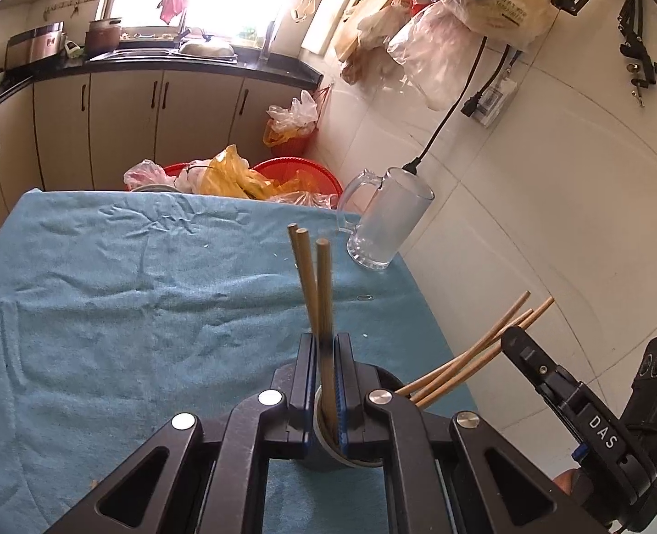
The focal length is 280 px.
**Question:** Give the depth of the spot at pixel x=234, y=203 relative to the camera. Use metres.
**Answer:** 0.430 m

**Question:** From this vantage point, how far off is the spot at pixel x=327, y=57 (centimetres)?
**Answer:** 103.9 cm

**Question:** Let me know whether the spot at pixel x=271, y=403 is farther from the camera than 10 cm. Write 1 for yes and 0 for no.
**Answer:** 0

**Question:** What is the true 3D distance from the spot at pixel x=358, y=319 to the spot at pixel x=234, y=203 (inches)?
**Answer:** 10.4 in

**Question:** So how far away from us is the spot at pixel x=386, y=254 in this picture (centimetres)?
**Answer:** 44.5 cm

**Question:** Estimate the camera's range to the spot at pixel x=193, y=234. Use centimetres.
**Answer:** 35.6 cm

